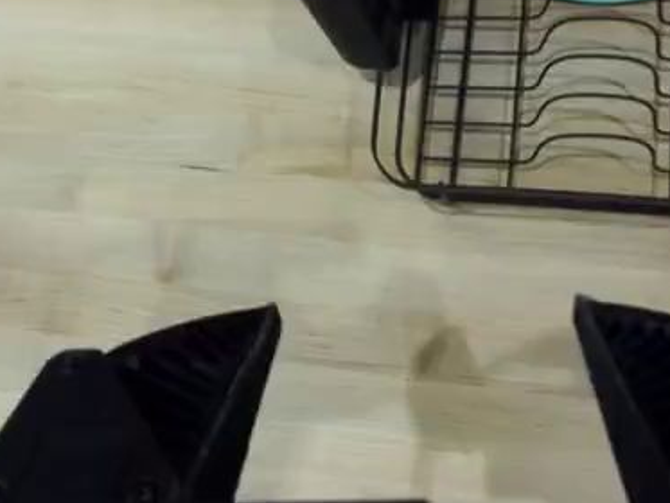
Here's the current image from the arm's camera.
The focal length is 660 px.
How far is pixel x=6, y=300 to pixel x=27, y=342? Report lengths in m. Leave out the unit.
0.038
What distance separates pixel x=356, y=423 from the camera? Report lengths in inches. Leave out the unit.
18.1
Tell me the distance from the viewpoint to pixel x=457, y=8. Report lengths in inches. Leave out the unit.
19.5
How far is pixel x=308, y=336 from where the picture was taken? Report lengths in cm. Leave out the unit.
47.8
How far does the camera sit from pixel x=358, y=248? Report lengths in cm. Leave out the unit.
48.0
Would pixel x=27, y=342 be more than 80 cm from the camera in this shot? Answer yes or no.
No.
